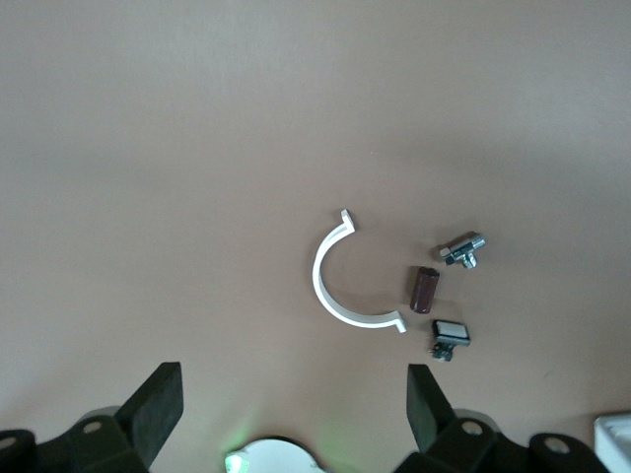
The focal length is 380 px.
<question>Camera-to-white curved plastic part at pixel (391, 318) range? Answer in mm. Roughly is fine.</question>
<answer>562</answer>
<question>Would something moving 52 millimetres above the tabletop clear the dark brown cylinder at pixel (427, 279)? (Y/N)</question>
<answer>Y</answer>
